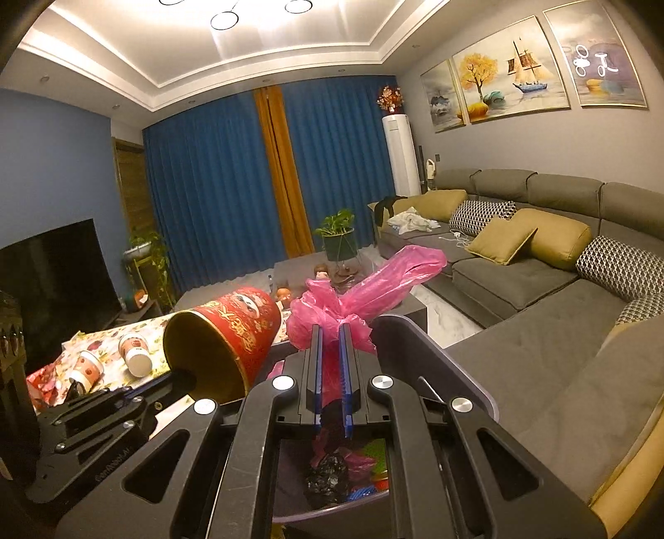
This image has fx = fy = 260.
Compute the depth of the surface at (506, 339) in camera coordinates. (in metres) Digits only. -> 0.70
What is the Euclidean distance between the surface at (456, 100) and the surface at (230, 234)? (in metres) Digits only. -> 3.09
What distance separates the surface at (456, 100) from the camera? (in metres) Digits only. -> 1.99
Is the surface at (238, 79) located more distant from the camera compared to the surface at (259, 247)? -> no
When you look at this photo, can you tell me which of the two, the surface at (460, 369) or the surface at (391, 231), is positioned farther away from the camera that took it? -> surface at (391, 231)
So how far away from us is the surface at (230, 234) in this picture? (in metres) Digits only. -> 3.08
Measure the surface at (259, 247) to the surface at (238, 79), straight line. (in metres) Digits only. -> 2.15
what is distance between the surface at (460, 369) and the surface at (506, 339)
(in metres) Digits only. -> 0.69
